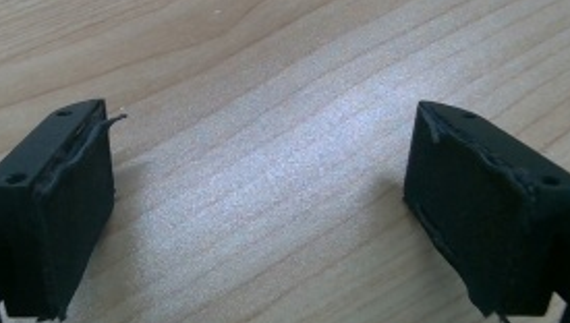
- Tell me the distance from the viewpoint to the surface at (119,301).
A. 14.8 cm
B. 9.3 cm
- B
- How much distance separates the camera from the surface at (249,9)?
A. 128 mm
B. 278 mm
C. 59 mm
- A
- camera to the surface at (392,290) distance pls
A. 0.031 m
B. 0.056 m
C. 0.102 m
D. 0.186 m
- C
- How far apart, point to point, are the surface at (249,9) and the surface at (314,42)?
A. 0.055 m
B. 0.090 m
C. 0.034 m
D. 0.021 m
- D
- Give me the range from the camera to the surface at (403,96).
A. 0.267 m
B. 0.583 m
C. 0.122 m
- C
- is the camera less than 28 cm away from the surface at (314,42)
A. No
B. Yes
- B
